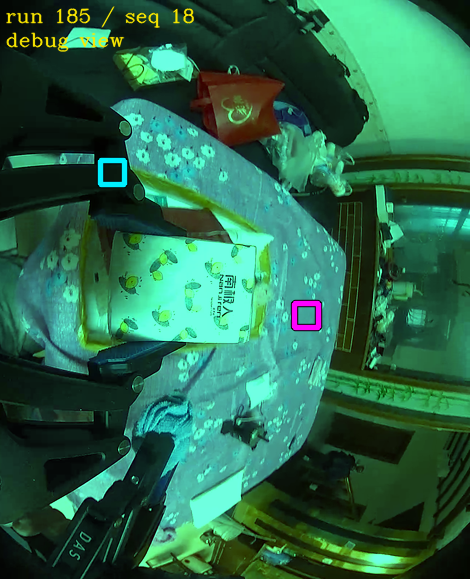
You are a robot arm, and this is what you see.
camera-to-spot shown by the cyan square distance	60 millimeters
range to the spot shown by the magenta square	608 millimeters
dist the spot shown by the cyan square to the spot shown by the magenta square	613 millimeters
